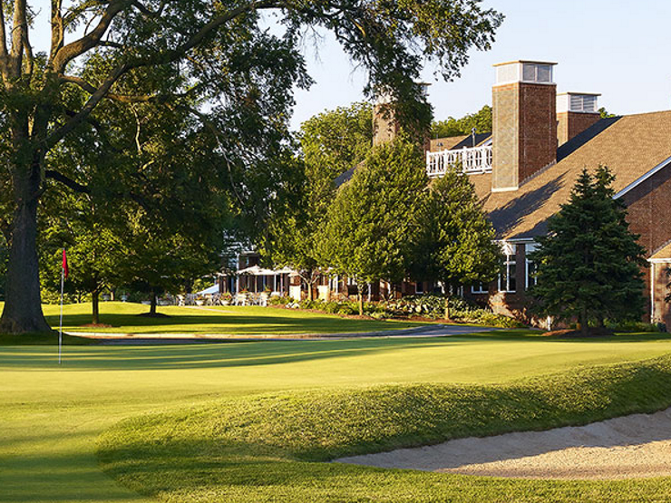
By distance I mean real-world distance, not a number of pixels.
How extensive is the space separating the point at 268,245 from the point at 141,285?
20.7m

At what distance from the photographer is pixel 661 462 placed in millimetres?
16017

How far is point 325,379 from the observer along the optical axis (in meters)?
20.0

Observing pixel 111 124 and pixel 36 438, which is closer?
pixel 36 438

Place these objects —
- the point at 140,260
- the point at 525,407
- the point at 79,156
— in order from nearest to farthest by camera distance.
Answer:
the point at 525,407
the point at 79,156
the point at 140,260

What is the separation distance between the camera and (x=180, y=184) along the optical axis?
39.0m

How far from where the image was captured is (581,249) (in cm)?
4436

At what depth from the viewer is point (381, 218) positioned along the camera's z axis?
5987 centimetres

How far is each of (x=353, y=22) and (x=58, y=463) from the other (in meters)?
28.8

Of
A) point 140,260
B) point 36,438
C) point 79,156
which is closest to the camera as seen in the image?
point 36,438

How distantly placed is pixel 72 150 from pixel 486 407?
974 inches

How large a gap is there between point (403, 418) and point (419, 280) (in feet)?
153

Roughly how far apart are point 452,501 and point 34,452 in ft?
14.5

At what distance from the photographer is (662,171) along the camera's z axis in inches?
2158

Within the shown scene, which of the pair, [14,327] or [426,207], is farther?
[426,207]

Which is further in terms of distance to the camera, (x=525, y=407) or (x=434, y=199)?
(x=434, y=199)

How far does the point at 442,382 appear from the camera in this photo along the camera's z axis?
19.5 m

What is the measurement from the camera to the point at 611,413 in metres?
18.3

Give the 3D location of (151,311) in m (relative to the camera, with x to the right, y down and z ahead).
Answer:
(-9.66, 3.15, 63.27)

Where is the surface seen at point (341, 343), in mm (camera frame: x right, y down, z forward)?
(161, 2482, 32133)

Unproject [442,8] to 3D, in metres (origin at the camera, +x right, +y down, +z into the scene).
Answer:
(3.32, -7.58, 37.24)

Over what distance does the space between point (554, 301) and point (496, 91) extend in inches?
758

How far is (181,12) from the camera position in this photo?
37235 millimetres
